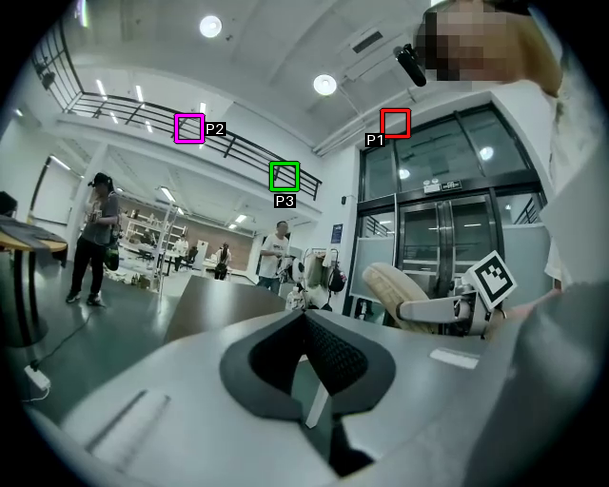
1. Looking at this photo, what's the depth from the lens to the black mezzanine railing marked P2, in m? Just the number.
2.21
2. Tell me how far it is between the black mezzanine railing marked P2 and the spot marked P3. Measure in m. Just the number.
2.63
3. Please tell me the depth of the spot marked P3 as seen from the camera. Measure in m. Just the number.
3.66
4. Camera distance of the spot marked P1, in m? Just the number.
2.57
